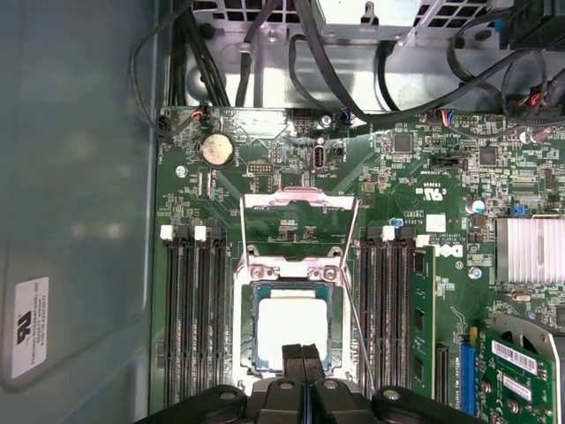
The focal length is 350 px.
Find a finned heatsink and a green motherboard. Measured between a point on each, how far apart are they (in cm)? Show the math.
Finned heatsink: at (531, 245), depth ≈ 22.4 cm
Green motherboard: at (311, 167), depth ≈ 23.2 cm
Difference across the image ≈ 15.0 cm
Depth difference = 23.2 − 22.4 = 0.8 cm
Distance = √(difference across the image² + depth difference²) = √(15.0² + 0.8²) = 15.0 cm
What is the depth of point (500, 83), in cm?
23.9
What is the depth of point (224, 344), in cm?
22.5
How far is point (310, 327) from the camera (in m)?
0.218
